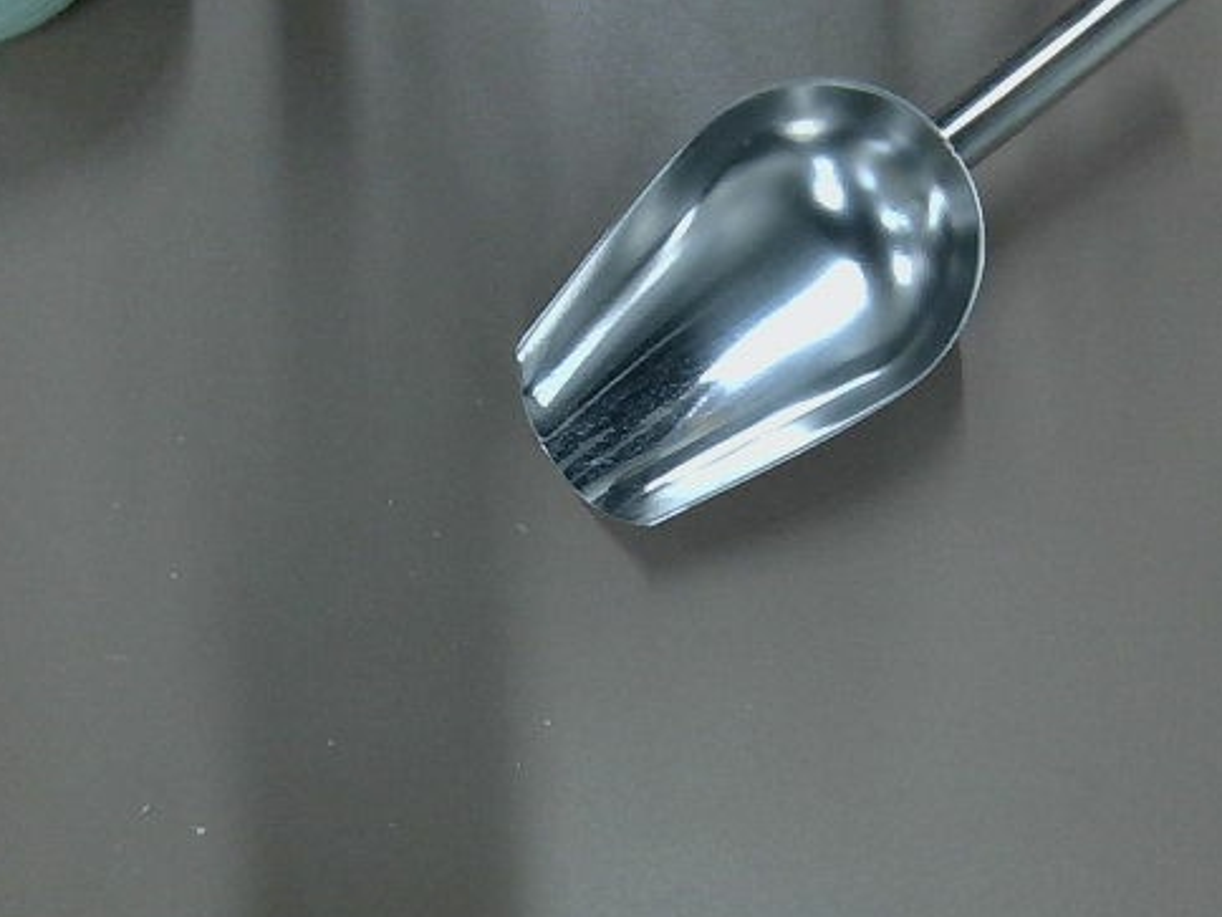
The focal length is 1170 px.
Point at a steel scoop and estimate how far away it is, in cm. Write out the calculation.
Pixel: (791, 276)
Opposite edges: (772, 89), (975, 293)
Size in pixels = √((975 - 772)² + (293 - 89)²) = 288 px
Physical size ≈ 8.3 cm
Distance from the camera = focal length × physical size / size in pixels = 1170 × 8.3 / 288 = 33.7 cm
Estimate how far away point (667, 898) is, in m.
0.367
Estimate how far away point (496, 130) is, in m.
0.375
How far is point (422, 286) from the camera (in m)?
0.375
